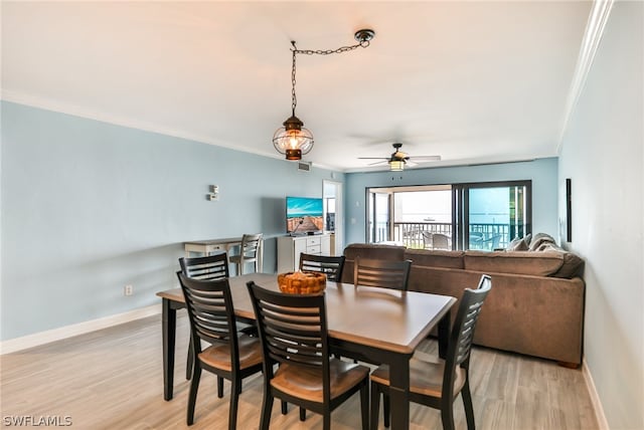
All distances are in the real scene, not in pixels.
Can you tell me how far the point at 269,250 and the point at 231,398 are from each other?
14.6 ft

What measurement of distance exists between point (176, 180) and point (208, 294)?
321 cm

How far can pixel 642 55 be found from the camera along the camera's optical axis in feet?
4.02

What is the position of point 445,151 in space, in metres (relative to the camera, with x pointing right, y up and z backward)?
(2.20, 1.14, -5.98)

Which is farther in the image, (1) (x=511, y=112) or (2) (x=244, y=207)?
(2) (x=244, y=207)

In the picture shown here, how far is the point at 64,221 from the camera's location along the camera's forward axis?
351 centimetres

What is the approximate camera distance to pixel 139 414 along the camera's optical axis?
219 centimetres

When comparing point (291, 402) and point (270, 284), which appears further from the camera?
point (270, 284)

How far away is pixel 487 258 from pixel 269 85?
2.58m

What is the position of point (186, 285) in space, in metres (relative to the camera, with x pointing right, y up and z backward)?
(-0.78, -0.41, -1.94)

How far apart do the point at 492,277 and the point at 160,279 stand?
391 cm

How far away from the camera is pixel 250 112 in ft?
12.3

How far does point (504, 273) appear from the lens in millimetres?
3078

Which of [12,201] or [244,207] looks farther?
[244,207]

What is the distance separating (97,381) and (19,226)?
175 cm

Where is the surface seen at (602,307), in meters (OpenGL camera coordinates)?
(1.69, -0.56, -2.02)

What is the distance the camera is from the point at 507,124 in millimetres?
4254

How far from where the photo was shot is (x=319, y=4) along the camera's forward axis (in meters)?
1.84

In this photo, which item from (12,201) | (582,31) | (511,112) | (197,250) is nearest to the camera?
(582,31)

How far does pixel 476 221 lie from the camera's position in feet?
23.9

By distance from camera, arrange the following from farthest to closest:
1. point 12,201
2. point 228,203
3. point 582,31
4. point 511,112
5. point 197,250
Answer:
point 228,203
point 197,250
point 511,112
point 12,201
point 582,31

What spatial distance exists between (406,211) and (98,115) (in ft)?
28.4

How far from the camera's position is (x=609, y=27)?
177 cm
